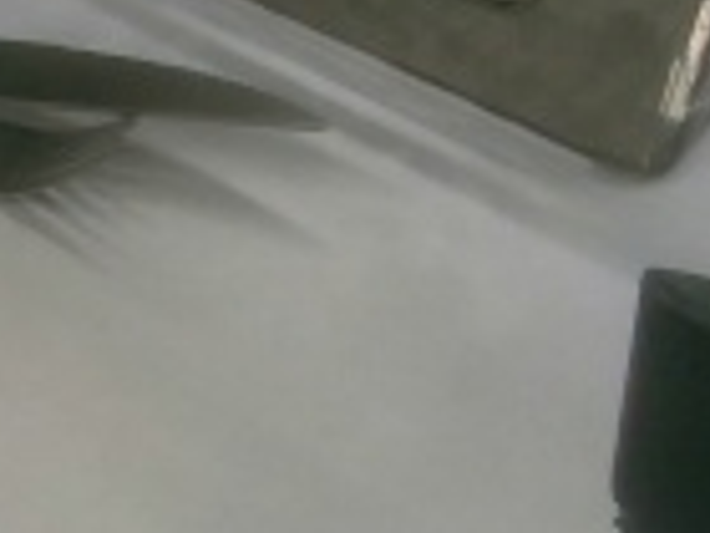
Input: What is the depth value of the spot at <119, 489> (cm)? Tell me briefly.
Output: Measured from the camera, the spot at <119, 489> is 19.8 cm away.
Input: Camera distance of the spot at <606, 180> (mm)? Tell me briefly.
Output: The spot at <606, 180> lies at roughly 253 mm from the camera.
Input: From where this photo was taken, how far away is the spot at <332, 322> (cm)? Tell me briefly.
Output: From where the picture was taken, the spot at <332, 322> is about 22.5 cm away.
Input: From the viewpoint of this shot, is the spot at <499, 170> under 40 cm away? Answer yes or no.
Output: yes
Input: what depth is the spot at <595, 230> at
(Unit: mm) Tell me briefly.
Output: The depth of the spot at <595, 230> is 243 mm.
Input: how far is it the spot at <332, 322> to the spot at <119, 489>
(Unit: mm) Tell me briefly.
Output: The straight-line distance between the spot at <332, 322> and the spot at <119, 489> is 55 mm.
